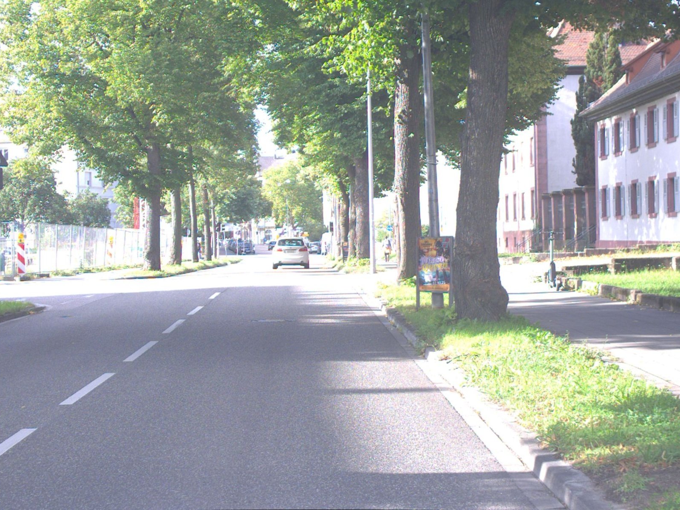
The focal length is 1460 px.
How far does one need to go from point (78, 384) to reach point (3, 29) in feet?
144

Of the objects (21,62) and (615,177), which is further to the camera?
(615,177)

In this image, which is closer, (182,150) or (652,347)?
(652,347)

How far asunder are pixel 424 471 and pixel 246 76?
58.9 meters

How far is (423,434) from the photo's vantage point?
10844 mm

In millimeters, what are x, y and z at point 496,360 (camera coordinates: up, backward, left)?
(-1058, -14766, -1585)

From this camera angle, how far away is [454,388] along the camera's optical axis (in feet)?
45.7

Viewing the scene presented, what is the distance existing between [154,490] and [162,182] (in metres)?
50.1

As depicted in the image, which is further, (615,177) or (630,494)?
(615,177)

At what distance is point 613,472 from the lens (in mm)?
8324

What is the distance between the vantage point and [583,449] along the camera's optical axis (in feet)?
30.0

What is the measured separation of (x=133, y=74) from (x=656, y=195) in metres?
23.8

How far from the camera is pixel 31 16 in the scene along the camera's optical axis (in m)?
55.0

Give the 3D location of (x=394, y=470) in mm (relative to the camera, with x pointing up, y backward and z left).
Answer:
(-1385, -9433, -350)

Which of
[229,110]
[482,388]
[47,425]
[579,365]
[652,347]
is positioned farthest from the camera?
[229,110]

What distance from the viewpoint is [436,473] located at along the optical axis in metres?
9.24

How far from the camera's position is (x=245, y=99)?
68.4 metres

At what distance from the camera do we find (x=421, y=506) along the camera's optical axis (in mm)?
8147

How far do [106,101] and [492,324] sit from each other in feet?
138

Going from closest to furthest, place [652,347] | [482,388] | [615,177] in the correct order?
[482,388], [652,347], [615,177]

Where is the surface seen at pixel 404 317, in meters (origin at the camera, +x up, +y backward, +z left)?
(-1.03, -24.13, -1.07)

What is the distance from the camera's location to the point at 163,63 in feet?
169

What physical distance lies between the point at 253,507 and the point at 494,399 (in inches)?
178
